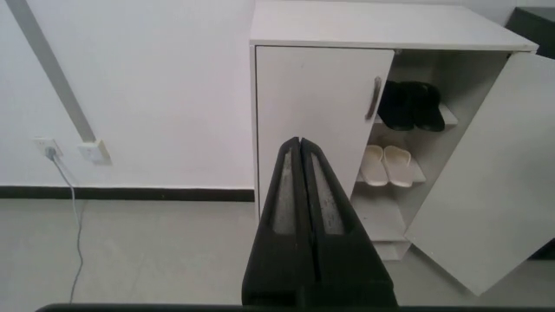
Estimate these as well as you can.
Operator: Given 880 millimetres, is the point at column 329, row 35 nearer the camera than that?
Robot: yes
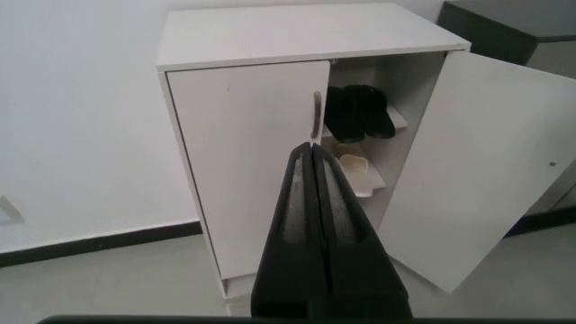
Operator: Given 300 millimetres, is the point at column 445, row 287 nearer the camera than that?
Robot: no
